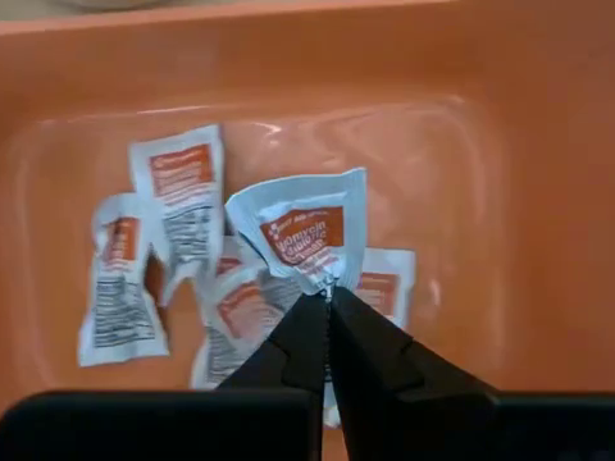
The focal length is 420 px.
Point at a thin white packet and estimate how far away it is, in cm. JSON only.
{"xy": [122, 334], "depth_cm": 15.1}
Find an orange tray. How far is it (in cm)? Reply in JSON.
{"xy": [504, 103], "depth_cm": 13.5}
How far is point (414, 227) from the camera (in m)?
0.149
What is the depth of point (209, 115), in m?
0.146
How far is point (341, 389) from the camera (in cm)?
8.6
